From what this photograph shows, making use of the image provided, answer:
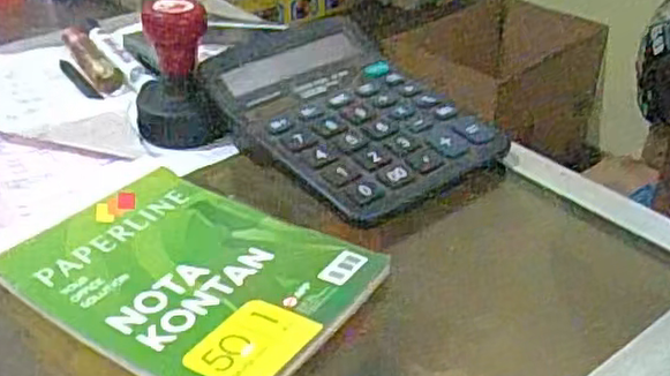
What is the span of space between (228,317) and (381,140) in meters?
0.139

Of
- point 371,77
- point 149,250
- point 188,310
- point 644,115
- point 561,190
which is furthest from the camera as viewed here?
point 644,115

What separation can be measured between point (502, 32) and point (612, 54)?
0.308m

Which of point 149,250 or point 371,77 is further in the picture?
point 371,77

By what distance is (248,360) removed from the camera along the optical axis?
0.288 m

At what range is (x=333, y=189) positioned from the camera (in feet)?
1.219

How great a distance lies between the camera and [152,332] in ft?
1.004

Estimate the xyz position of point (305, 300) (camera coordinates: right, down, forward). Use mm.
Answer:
(-12, 47, 318)

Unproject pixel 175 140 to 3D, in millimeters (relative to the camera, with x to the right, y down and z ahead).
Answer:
(-91, -27, 437)

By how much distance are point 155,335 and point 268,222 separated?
0.087 metres

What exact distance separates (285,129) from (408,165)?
0.221 feet

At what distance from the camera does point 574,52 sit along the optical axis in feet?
5.554

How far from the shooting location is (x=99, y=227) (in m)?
0.361

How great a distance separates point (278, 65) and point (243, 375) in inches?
8.53

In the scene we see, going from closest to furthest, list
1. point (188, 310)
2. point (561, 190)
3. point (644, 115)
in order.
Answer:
point (188, 310) < point (561, 190) < point (644, 115)

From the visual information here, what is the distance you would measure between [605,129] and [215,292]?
1.433m

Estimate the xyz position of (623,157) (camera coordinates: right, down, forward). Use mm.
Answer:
(570, -60, 1531)

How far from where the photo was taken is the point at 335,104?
42.6cm

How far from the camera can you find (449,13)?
1880mm

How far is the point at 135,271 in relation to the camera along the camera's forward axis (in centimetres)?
33.7

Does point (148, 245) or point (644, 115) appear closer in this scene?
point (148, 245)

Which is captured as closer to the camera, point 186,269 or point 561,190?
point 186,269

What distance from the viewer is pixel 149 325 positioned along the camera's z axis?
0.309 metres
